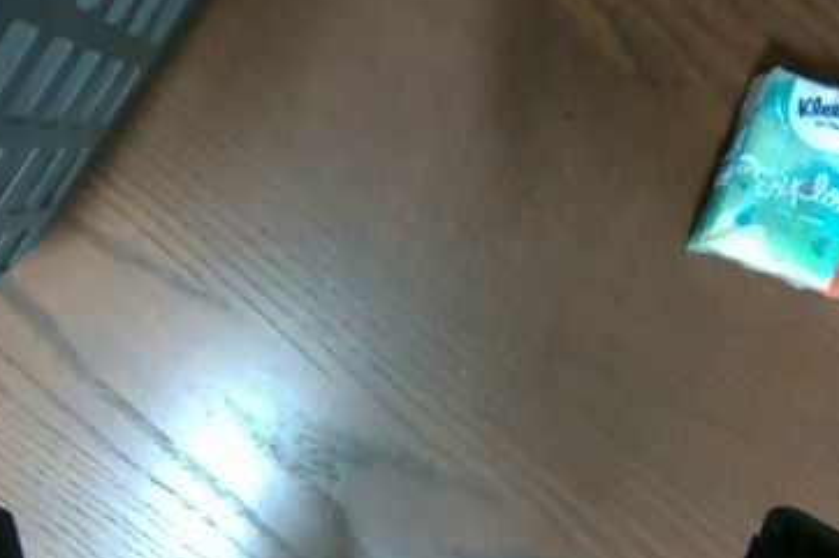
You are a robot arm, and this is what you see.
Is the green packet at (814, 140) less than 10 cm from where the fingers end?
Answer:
no
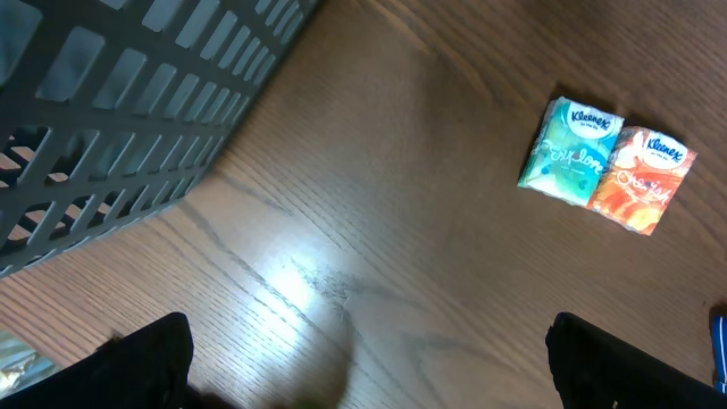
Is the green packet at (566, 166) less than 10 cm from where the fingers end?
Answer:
no
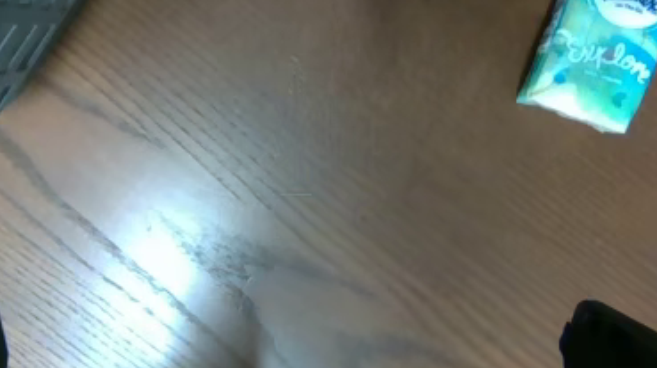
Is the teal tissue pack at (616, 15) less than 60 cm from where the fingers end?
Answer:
yes
